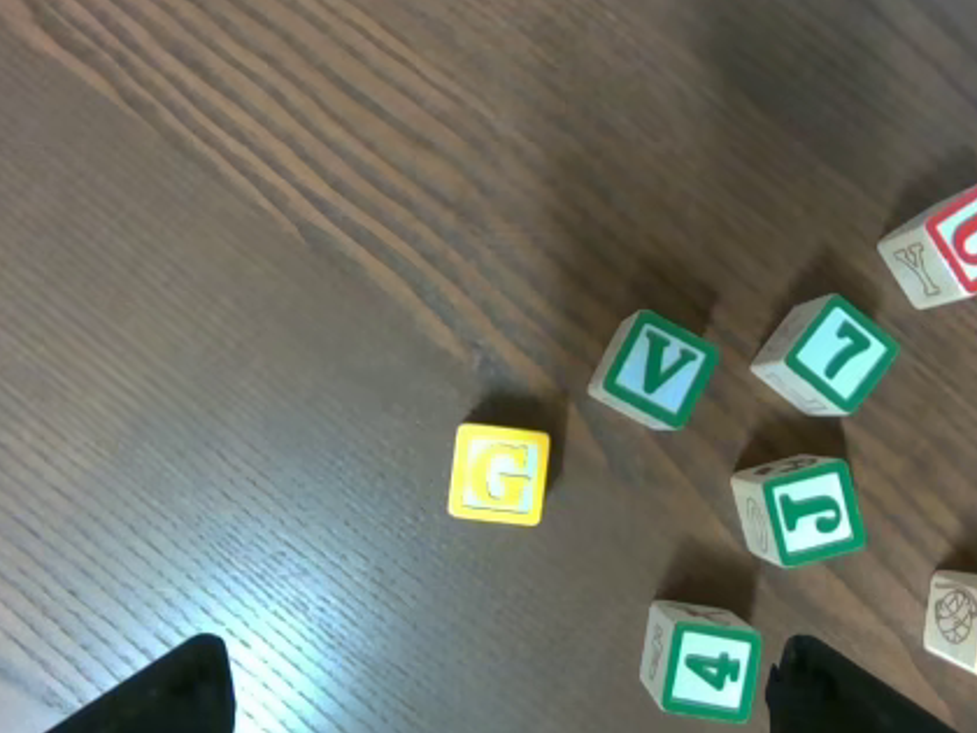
Would pulling the green-lettered block located at <659, 364> toward the yellow block located at <498, 480> mean dragging it to the left in the image?
yes
Should I tell a person facing the camera to turn to their left from the green-lettered block located at <659, 364> to find the yellow block located at <498, 480>?
no
Using clock directions with 12 straight ahead, is the green-lettered cube located at <701, 657> nearer 3 o'clock or 9 o'clock for someone behind the camera facing the same way?
3 o'clock
